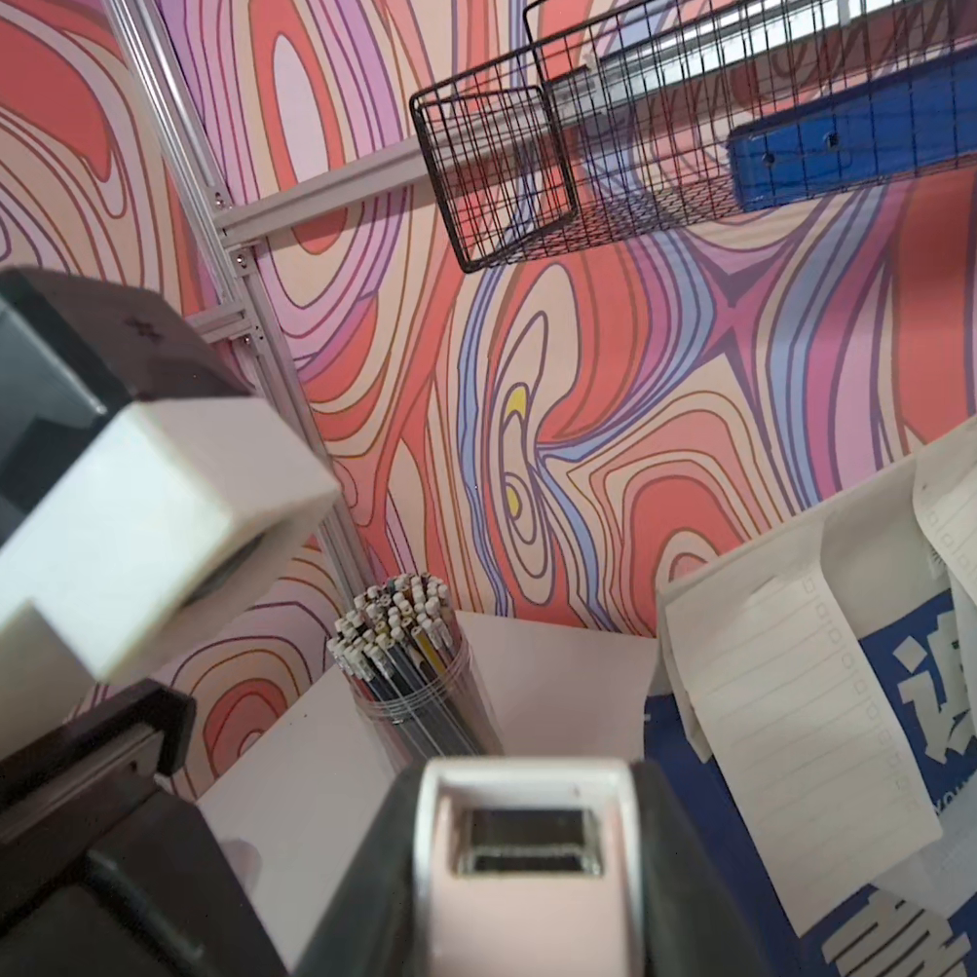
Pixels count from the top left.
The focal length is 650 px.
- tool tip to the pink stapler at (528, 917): 0.6 inches
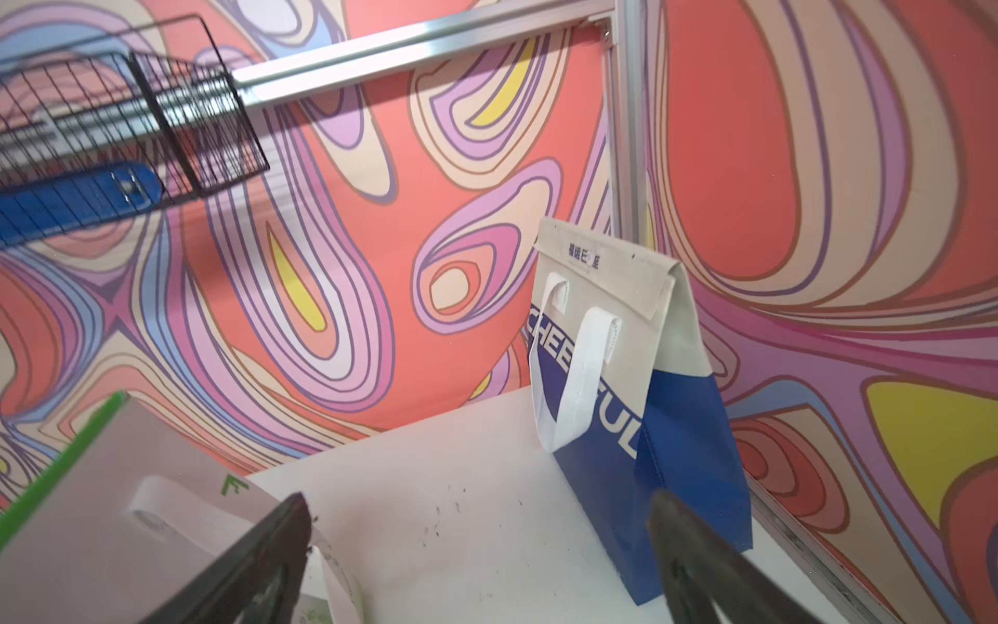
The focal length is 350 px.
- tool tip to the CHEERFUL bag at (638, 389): 6.0 inches
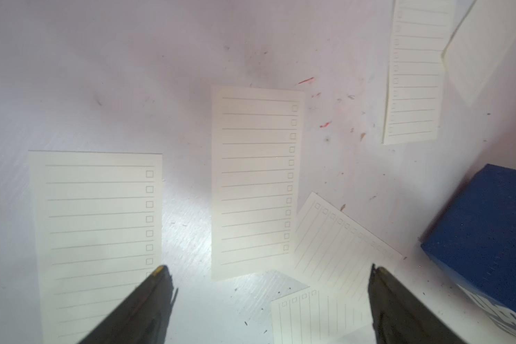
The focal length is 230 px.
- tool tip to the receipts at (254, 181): 3.5 inches
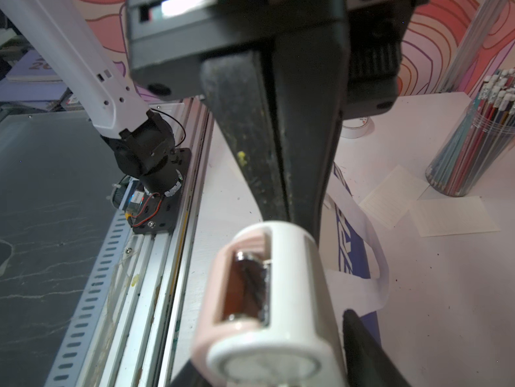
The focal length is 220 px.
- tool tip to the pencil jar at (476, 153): 16.3 inches
